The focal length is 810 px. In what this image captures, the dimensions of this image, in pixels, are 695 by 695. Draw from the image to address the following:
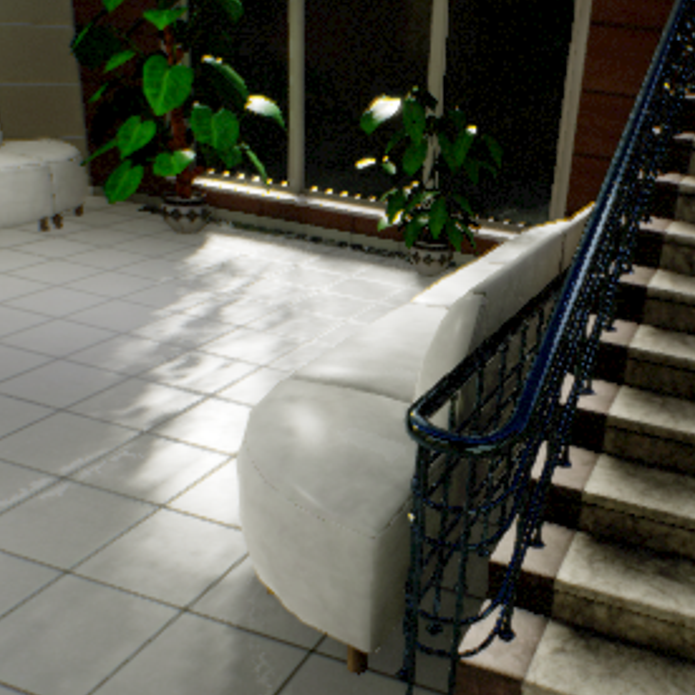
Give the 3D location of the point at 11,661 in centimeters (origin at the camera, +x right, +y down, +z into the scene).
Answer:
(-101, 99, 274)

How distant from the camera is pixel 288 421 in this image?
115 inches

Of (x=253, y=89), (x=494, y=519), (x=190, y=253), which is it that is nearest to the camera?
(x=494, y=519)

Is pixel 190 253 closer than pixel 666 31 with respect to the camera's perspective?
No

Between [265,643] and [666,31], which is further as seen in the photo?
[666,31]

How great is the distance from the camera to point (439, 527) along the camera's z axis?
281cm

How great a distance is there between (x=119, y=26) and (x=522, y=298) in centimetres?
645

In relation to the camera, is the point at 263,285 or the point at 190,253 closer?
the point at 263,285

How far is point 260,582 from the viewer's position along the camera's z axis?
307cm

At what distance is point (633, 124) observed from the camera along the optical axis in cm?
271

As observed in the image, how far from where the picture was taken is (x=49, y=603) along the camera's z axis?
9.84ft

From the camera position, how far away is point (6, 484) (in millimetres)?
3743

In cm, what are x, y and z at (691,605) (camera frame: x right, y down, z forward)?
(109, 82, 234)

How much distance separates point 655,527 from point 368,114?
4612mm

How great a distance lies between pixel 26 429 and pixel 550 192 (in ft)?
15.3

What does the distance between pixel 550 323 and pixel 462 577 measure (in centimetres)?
76

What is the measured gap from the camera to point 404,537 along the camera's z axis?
2504mm

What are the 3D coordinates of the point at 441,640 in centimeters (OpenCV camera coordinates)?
(34, 103, 274)

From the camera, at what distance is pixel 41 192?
7543 millimetres

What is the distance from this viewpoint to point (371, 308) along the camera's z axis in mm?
6119

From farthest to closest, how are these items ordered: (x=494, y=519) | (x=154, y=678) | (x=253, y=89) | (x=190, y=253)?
(x=253, y=89)
(x=190, y=253)
(x=494, y=519)
(x=154, y=678)

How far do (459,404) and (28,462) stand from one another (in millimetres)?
2132

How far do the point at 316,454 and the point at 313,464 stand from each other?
2.2 inches
